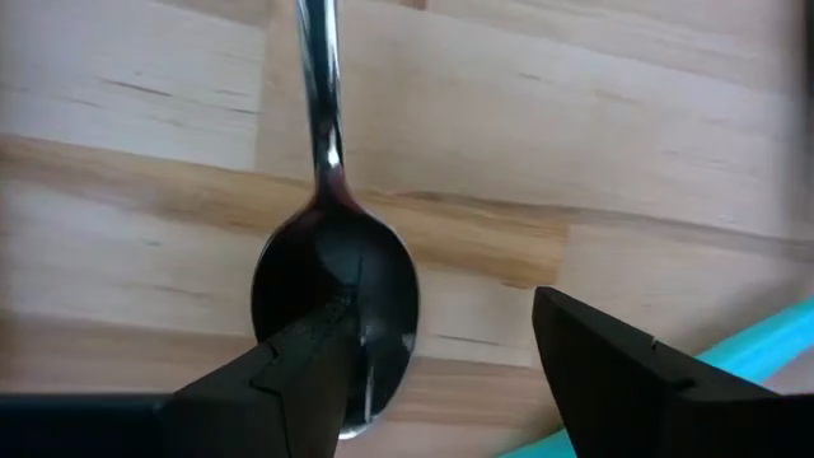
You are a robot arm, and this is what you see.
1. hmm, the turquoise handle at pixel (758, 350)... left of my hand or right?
right
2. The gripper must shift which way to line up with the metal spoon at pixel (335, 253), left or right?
left
